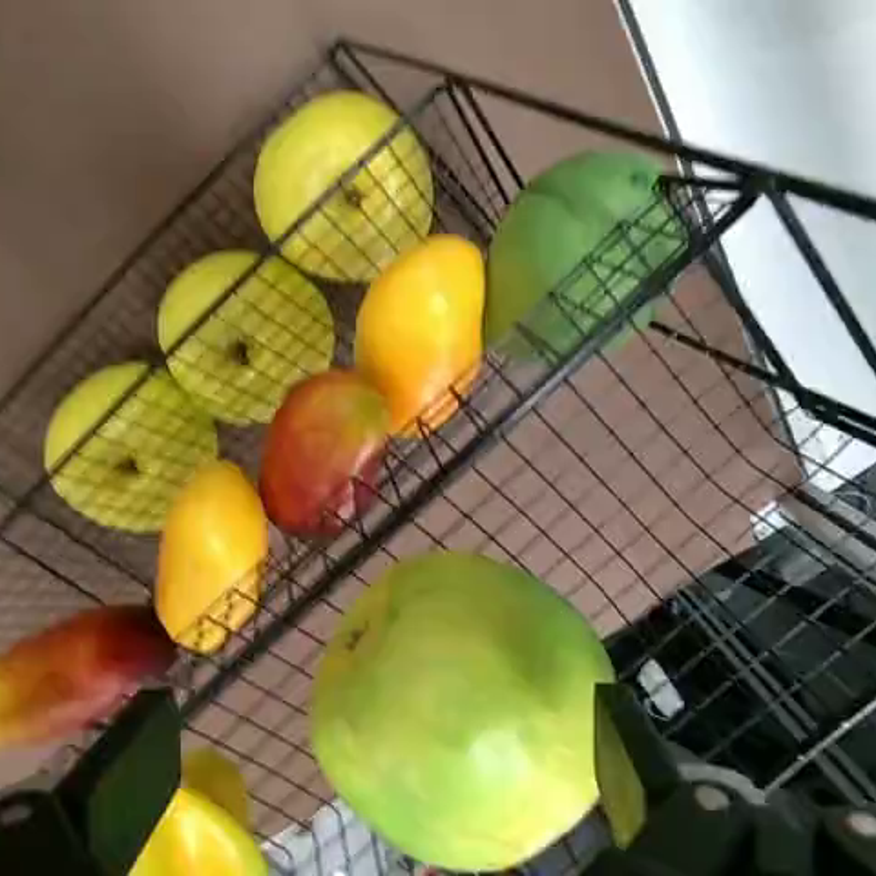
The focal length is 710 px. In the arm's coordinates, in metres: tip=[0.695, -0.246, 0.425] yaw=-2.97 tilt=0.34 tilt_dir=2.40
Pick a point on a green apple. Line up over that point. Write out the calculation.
Green apple: at (457, 707)
Going straight down, the gripper lands at: (323, 400)
Offset right in the image ≈ 0.017 m
Offset up in the image ≈ -0.018 m
Image right, in the arm's axes = (cos(yaw), sin(yaw)) = (cos(-2.97), sin(-2.97)) = (-0.985, -0.171)
Image up, in the arm's axes = (-sin(yaw), cos(yaw)) = (0.171, -0.985)
Move = offset right × image right + offset up × image up = 0.017 × (-0.985, -0.171) + (-0.018) × (0.171, -0.985) = (-0.020, 0.015) m
Target = tip + move = (0.695, -0.246) + (-0.020, 0.015) = (0.675, -0.231) m
Length of the move = √((-0.020)² + 0.015²) = 0.025 m
Lined up before the move (within 0.02 m)? 0.025 ≥ 0.02, so no
